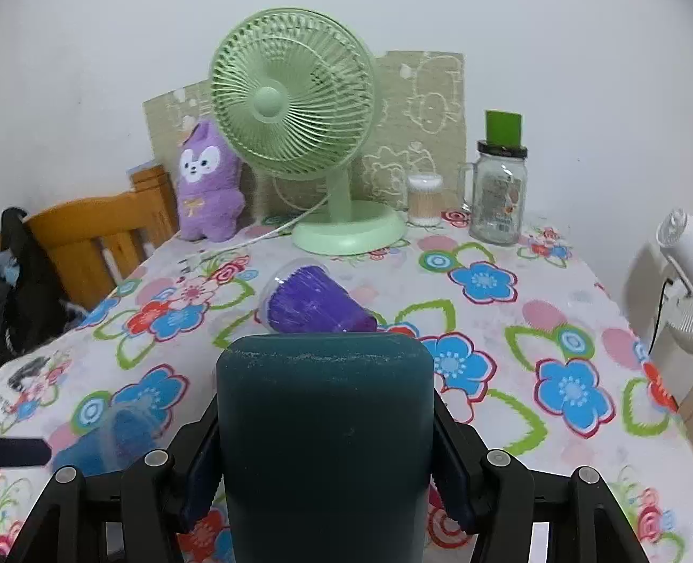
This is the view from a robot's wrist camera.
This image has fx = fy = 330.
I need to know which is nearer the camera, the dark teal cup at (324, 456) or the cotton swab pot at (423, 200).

the dark teal cup

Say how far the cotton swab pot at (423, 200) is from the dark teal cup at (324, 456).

464 mm

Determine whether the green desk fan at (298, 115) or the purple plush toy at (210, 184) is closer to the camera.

the green desk fan

